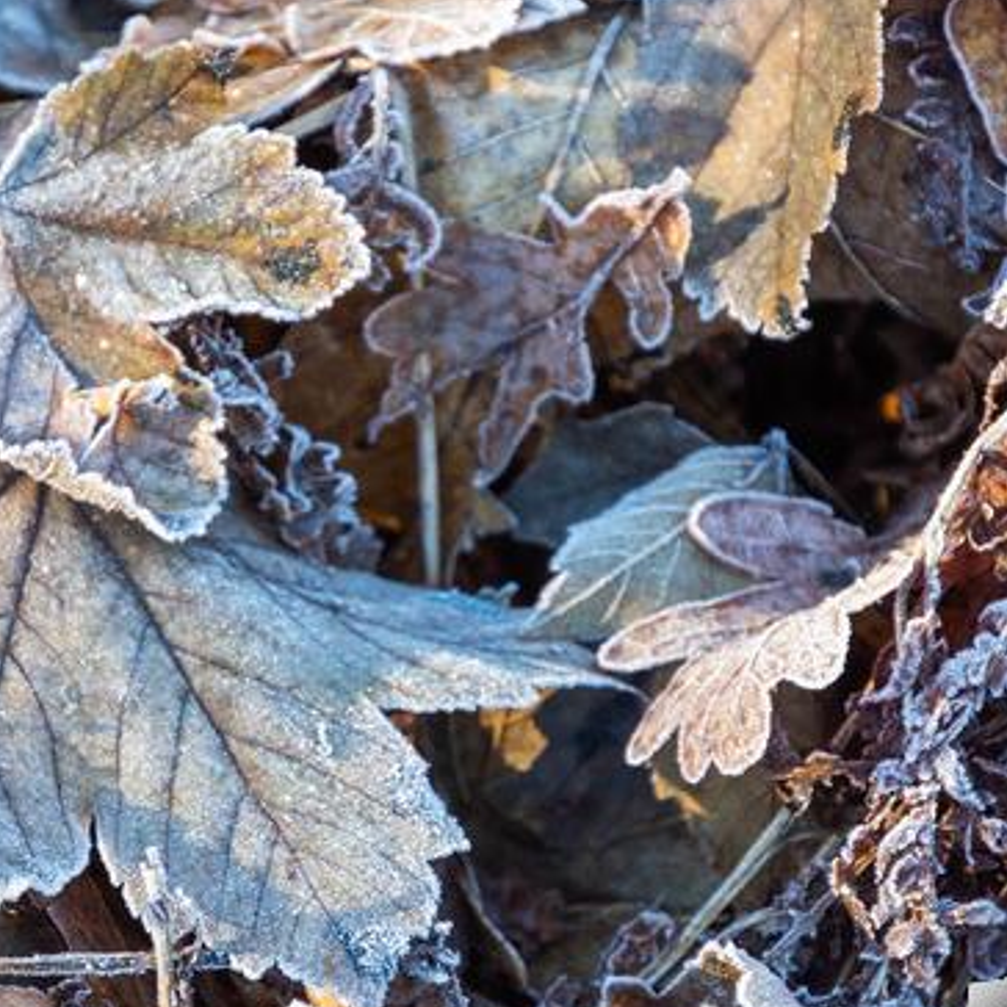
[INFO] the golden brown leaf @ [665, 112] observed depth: 44 cm.
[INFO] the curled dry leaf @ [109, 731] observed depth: 40 cm.
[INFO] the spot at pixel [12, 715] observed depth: 39 cm.
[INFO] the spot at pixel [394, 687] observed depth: 40 cm.
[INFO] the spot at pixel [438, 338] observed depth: 44 cm.
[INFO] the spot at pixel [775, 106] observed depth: 43 cm.
